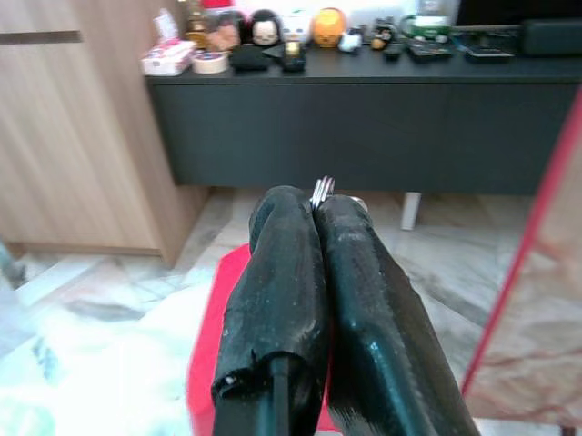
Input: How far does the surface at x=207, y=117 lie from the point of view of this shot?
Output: roughly 101.1 centimeters
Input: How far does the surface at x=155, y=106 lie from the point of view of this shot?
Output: roughly 101.1 centimeters
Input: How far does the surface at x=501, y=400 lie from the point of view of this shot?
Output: roughly 54.3 centimeters
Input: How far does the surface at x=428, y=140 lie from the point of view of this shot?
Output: roughly 97.1 centimeters
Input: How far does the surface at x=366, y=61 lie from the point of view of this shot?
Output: roughly 99.0 centimeters
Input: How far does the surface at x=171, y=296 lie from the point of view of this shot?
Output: roughly 108.1 centimeters
